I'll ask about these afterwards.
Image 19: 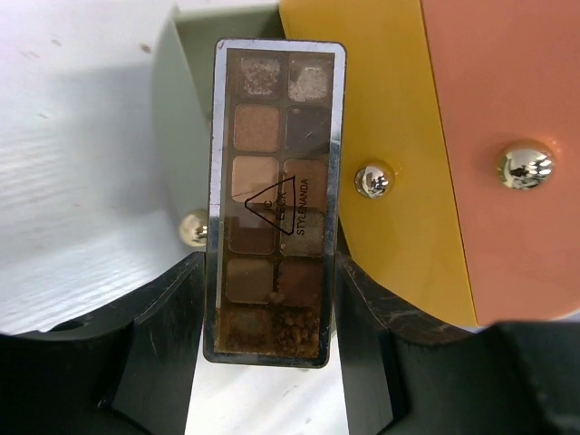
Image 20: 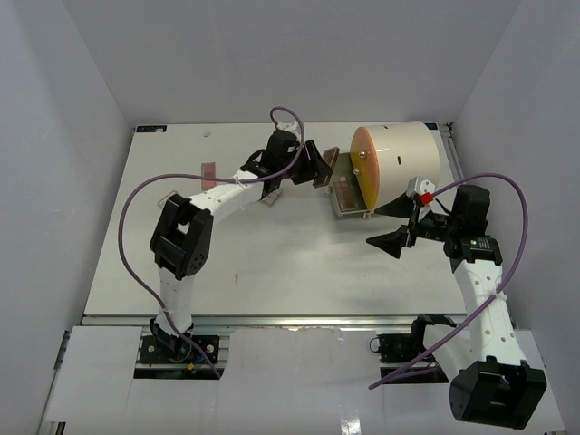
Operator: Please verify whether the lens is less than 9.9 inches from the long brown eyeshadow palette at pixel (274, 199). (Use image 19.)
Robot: yes
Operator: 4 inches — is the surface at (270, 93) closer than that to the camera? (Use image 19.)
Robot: no
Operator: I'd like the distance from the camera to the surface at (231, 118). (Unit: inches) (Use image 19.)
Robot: 5.6
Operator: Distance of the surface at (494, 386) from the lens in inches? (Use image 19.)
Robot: 1.5
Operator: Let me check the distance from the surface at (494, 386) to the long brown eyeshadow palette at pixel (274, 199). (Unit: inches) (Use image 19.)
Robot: 4.3
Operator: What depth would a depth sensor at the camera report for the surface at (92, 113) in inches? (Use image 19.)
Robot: 8.8
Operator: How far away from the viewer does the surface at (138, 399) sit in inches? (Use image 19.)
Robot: 3.0
